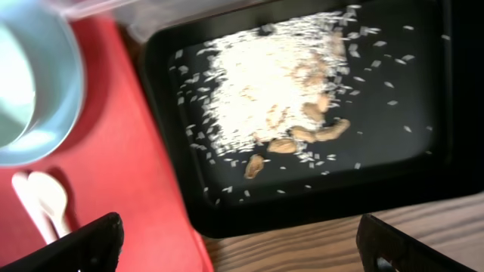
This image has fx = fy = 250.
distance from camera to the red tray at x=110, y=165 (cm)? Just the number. 25.4
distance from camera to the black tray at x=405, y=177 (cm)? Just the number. 24.0
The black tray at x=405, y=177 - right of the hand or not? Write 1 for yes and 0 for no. 1
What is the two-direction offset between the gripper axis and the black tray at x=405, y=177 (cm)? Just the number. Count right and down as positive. (16.3, 6.6)
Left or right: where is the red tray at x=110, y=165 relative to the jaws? left
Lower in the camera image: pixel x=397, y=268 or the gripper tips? pixel x=397, y=268
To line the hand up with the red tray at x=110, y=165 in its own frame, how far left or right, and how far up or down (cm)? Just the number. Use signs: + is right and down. (-13.6, 6.3)
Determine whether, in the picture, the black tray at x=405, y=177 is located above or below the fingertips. above
